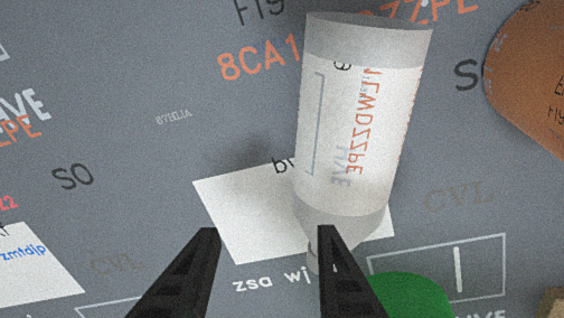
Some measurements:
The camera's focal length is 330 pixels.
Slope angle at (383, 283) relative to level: 90 deg
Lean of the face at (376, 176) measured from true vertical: 62 deg
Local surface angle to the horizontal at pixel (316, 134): 41 deg
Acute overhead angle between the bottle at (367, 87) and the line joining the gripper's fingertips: 84 deg
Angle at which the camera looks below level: 61 deg
